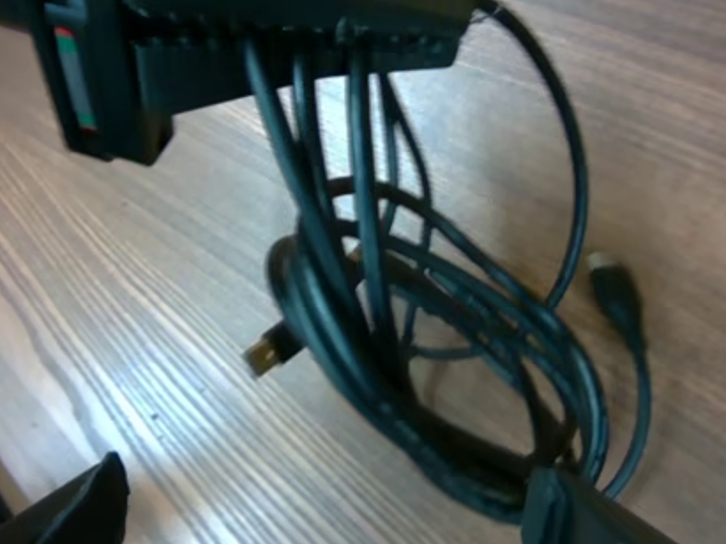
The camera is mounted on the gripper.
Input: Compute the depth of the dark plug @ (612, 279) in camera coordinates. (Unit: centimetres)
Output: 28.2 cm
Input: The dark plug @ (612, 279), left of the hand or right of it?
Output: right
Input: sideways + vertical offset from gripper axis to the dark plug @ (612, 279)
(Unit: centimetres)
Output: right 13.7 cm / down 4.4 cm
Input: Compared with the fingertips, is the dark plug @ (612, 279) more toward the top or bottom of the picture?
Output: top
